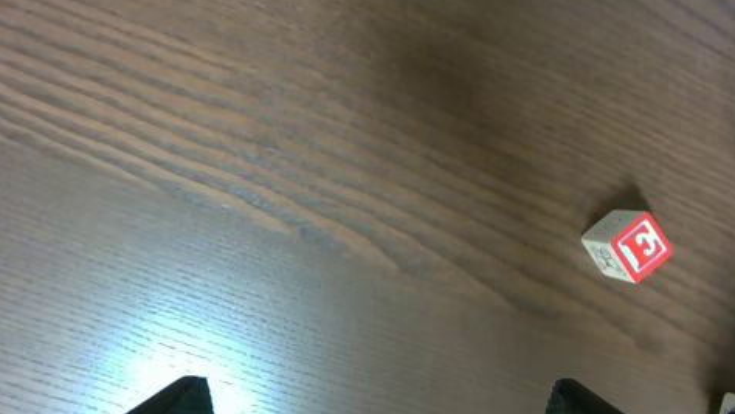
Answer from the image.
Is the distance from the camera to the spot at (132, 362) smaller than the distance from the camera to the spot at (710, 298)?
Yes.

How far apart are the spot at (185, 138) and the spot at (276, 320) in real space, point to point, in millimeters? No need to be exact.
From the spot at (185, 138) to the spot at (276, 320) it is 112 mm.

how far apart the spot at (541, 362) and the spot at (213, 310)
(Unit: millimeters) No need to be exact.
The vector from the spot at (541, 362) to the spot at (213, 310) has a length of 198 mm.

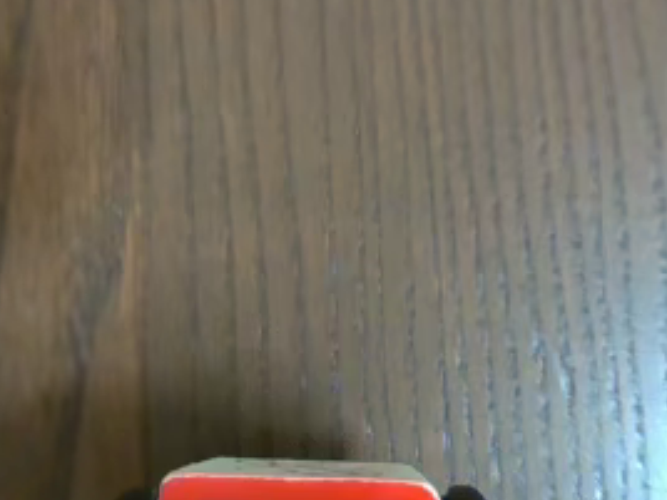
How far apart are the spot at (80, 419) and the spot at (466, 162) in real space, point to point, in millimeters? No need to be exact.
From the spot at (80, 419) to the spot at (466, 162) it is 73 mm.

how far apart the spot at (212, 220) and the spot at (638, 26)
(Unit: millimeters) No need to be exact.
The vector from the spot at (212, 220) to the spot at (638, 26) has a length of 74 mm.

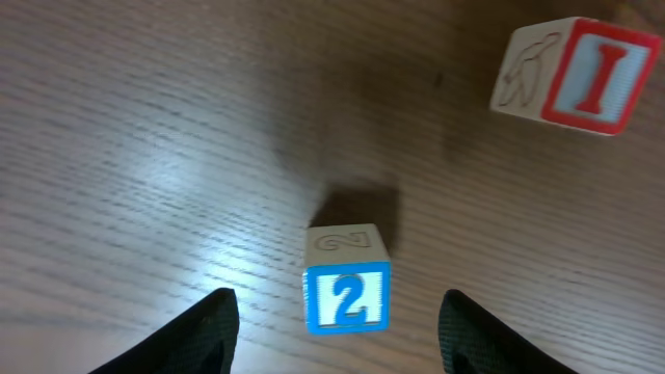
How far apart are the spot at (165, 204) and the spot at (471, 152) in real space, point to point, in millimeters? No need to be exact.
From the spot at (165, 204) to the spot at (471, 152) it is 123 mm.

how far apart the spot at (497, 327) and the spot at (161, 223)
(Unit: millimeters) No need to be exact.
The vector from the spot at (497, 327) to the spot at (161, 223) has a length of 124 mm.

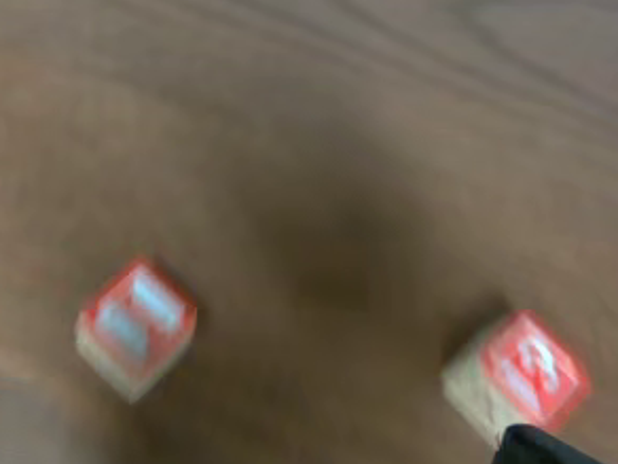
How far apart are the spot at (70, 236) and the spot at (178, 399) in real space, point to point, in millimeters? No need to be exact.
From the spot at (70, 236) to the spot at (178, 399) it is 76 mm.

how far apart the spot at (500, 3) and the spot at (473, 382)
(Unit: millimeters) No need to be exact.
The vector from the spot at (500, 3) to the spot at (473, 382) has a length of 214 mm.

